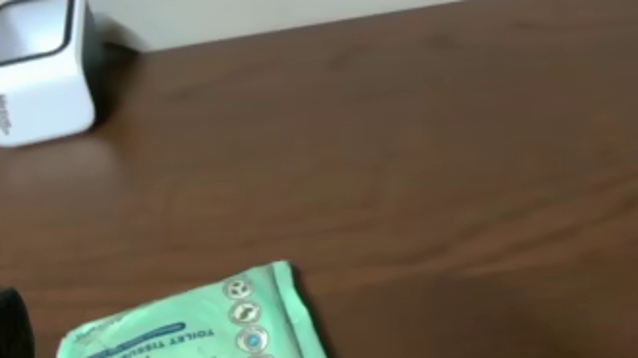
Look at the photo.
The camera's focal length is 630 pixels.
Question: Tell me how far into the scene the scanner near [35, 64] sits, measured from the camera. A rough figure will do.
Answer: Depth: 469 mm.

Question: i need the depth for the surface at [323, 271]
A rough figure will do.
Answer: Maybe 339 mm.

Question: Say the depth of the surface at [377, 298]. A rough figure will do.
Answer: 318 mm.

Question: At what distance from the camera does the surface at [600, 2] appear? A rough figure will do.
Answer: Looks like 527 mm.

